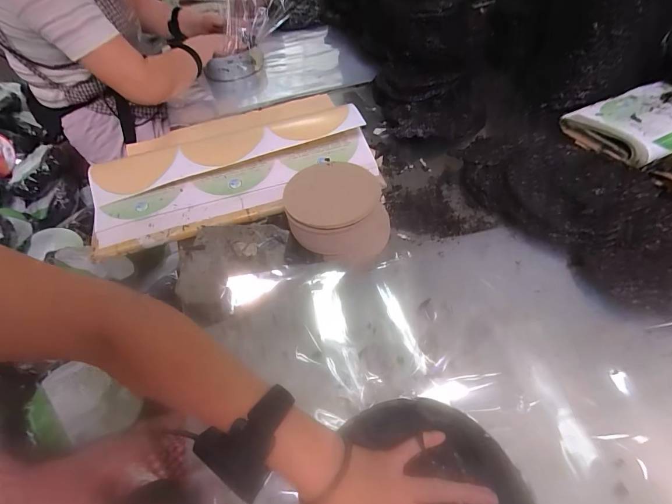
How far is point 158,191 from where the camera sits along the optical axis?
1.898ft

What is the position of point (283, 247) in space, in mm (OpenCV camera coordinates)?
(-80, -7, 518)

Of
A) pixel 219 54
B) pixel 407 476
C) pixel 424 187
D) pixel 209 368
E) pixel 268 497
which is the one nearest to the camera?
pixel 209 368

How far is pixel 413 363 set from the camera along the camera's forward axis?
1.341 ft

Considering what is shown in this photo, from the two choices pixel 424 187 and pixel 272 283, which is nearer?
pixel 272 283

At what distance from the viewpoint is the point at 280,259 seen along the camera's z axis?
505mm

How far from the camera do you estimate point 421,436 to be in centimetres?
32.6

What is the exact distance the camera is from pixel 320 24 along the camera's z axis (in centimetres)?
111.1

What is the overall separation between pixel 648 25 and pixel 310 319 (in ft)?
2.504

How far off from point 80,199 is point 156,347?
1.013 meters

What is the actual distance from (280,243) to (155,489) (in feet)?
1.059

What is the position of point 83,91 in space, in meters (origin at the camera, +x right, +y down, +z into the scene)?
(-0.590, -0.375, 0.797)

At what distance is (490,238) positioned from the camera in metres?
0.518

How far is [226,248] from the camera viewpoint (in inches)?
20.70

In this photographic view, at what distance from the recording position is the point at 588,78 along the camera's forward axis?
65.7cm

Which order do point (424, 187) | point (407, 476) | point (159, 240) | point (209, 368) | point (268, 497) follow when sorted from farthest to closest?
point (424, 187) → point (159, 240) → point (268, 497) → point (407, 476) → point (209, 368)

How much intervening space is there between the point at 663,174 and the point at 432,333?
47.8cm

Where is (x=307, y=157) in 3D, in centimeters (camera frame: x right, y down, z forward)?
(-5.3, -17.3, 62.4)

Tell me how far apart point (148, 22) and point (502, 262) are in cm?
121.9

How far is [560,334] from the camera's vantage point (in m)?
0.415

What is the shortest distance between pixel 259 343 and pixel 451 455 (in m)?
0.248

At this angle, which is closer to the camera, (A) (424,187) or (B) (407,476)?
(B) (407,476)

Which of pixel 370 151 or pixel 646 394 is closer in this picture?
pixel 646 394
